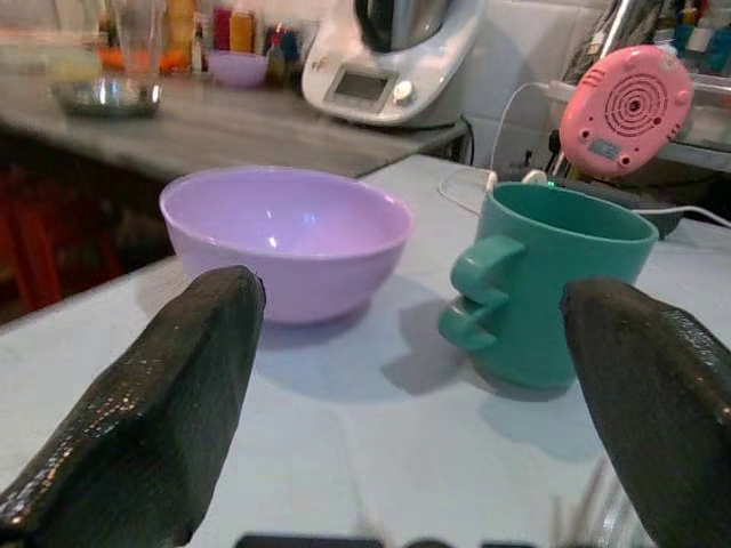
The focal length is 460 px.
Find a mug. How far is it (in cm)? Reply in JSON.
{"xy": [551, 280], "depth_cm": 19.8}
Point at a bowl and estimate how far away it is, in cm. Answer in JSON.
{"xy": [287, 239], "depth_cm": 32.2}
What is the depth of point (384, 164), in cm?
63.6
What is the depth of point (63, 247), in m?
0.984
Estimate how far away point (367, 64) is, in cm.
82.1
